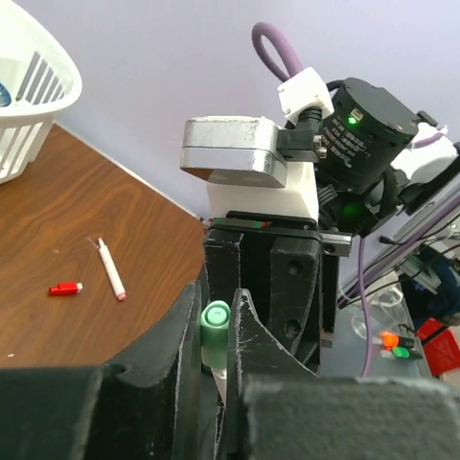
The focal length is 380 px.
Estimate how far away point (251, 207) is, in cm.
20.2
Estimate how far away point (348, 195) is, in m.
0.292
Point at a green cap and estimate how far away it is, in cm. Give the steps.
Position in the image: (215, 316)
Endpoints: (211, 367), (216, 301)
Size in pixels = √((216 - 211)² + (367 - 301)²) = 66 px
Physical size ≈ 2.3 cm
Depth = focal length × physical size / size in pixels = 380 × 2.3 / 66 = 13.2 cm
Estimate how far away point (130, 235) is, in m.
0.638
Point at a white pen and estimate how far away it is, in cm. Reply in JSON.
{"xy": [105, 256], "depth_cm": 56.2}
